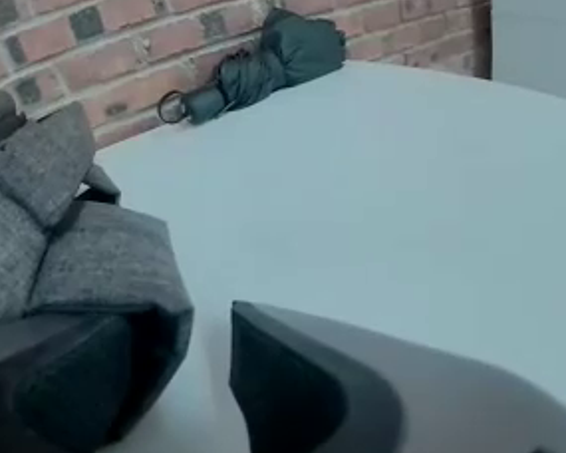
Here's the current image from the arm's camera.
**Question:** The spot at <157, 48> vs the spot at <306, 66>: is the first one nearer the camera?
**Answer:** Yes.

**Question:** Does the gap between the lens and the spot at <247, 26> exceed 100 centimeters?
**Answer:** No.

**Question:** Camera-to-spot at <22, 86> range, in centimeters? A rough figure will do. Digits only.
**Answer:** 26

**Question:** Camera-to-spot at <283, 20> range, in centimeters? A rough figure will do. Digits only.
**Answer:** 36

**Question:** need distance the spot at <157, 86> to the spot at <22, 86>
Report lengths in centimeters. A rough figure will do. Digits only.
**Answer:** 20

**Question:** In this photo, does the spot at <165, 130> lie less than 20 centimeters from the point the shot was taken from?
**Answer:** No.

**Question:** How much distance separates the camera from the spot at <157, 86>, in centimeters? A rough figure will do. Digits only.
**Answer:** 37

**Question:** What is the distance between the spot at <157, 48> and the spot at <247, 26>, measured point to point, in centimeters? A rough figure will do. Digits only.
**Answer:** 15

